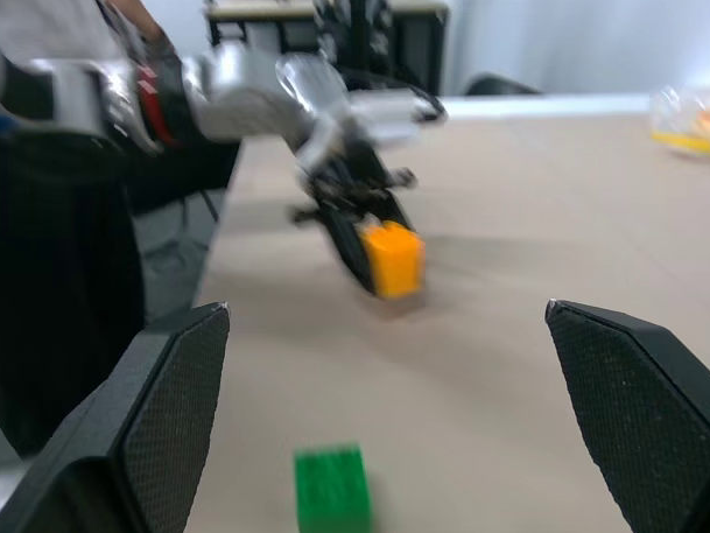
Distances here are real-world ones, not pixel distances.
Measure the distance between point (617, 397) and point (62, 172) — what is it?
0.39m

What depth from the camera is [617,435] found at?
0.08m

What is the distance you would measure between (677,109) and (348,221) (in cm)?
55.6

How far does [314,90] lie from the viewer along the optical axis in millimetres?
346

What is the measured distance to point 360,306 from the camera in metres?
0.34

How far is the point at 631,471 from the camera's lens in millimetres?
75

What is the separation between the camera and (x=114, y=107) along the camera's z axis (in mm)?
342

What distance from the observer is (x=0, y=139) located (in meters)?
0.31

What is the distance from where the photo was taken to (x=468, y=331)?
315mm

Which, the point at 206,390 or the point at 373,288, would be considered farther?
the point at 373,288

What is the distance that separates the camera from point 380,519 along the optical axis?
8.22 inches

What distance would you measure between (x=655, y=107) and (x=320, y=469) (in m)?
0.67

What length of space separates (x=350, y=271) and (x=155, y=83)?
206 millimetres

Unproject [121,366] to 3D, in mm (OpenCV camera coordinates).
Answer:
(-35, 15, 68)

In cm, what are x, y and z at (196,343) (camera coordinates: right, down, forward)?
(-2.7, 1.3, 7.9)

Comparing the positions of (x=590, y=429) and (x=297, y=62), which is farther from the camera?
(x=297, y=62)

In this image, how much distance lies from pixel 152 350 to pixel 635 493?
0.08m

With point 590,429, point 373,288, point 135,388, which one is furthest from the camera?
point 373,288

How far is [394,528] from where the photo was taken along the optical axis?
206 mm

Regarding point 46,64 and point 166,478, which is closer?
point 166,478

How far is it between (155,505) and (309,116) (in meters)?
0.32

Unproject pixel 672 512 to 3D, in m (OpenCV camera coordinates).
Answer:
(0.045, 0.035, 0.066)

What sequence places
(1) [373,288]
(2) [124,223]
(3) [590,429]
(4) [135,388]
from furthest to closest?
(2) [124,223], (1) [373,288], (3) [590,429], (4) [135,388]
